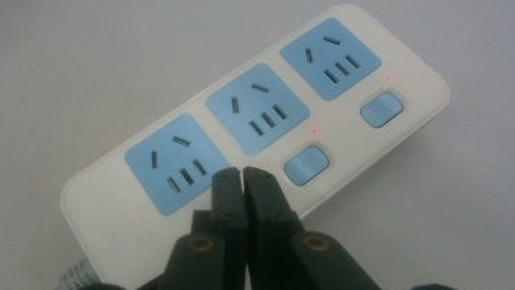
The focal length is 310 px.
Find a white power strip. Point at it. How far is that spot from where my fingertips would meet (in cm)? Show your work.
Where the fingertips would meet: at (237, 190), depth ≈ 11.2 cm
White power strip: at (320, 104), depth ≈ 13.4 cm
Ahead = object depth − fingertip depth = 13.4 − 11.2 = 2.2 cm
Right of the fingertips ≈ 3.7 cm
Down from the fingertips ≈ -3.6 cm
Total distance = √(ahead² + right² + down²) = √(2.2² + 3.7² + (-3.6)²) = 5.6 cm
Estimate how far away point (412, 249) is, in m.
0.14
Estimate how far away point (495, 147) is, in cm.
15.4
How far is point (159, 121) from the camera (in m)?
0.14
